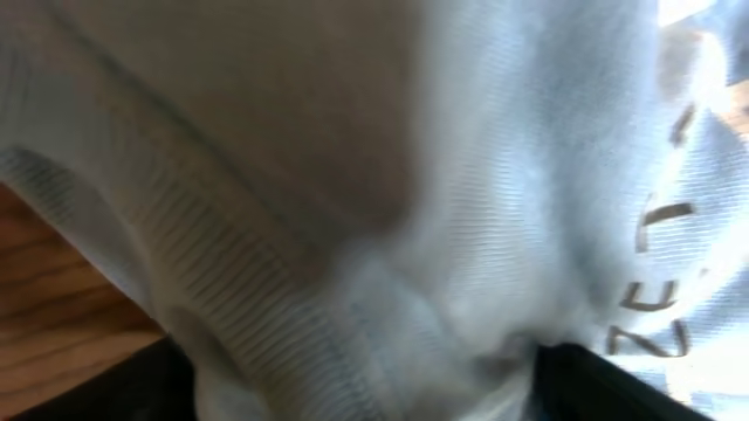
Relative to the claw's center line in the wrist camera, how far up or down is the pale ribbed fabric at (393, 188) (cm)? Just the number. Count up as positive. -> +3.8
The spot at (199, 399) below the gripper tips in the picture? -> yes
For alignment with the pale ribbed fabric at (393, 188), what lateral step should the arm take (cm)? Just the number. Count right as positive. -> +0.5
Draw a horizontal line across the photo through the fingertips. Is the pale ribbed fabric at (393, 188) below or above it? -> above
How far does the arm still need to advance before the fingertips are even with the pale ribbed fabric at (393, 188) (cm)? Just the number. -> 1.1
